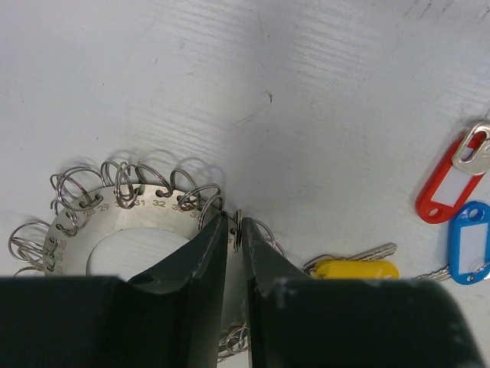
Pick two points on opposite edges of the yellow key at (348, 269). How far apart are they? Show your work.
Physical span ~ 4.7 cm
Endpoints: (315, 269), (396, 269)
Apparent span = 396 - 315 = 81 px
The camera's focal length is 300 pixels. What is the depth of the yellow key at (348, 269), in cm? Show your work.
Depth = focal length * physical span / apparent span = 300 * 4.7 / 81 = 17.4 cm
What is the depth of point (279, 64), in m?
0.130
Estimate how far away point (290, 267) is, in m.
0.085
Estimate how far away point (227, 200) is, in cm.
16.1
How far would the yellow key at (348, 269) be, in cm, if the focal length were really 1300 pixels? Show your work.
Depth = focal length * physical span / apparent span = 1300 * 4.7 / 81 = 75.4 cm
